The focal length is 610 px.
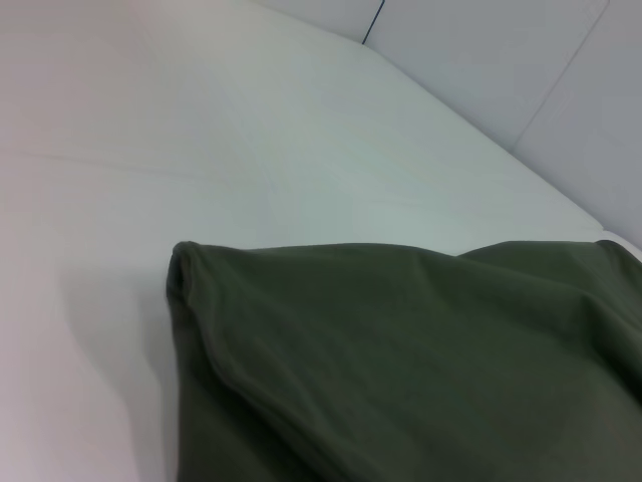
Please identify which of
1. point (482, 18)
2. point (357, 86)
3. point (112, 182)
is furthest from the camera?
point (482, 18)

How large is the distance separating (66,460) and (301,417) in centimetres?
9.3

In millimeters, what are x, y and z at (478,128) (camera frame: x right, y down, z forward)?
(272, -194, 1016)

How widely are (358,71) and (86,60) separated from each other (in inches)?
21.09

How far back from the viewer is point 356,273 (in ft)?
1.22

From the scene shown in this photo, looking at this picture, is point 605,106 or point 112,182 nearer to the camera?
point 112,182

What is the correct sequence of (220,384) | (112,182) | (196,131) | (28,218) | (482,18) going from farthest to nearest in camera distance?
(482,18)
(196,131)
(112,182)
(28,218)
(220,384)

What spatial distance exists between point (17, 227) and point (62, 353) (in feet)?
0.26

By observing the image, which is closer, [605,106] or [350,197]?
[350,197]

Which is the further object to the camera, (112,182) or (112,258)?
(112,182)

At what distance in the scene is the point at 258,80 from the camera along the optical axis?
0.66 m

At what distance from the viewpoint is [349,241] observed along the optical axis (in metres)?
0.43

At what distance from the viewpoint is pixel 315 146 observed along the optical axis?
56.8 centimetres

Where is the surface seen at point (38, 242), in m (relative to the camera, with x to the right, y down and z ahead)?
(-0.125, -0.001, 0.281)

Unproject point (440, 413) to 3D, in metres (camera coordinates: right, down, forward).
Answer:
(0.062, 0.083, 0.302)

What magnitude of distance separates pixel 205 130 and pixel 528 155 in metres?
0.64

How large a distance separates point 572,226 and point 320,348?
1.845 ft

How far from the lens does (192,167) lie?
0.41 metres

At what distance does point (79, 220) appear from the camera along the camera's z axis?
308 mm

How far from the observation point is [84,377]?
0.23 m

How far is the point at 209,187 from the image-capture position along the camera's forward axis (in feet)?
1.32

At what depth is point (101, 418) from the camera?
8.64 inches

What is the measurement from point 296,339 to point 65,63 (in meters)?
0.30
